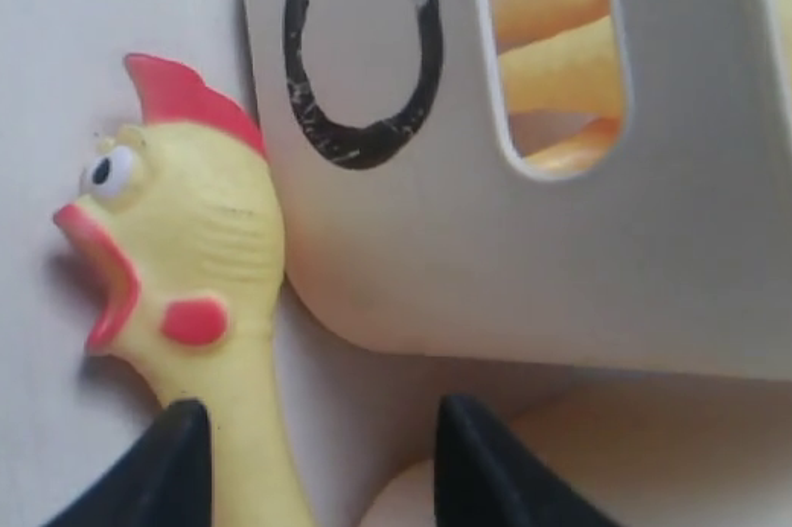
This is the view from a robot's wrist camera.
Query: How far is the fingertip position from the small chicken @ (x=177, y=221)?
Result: approx 0.080 m
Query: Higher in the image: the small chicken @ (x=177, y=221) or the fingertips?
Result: the small chicken @ (x=177, y=221)
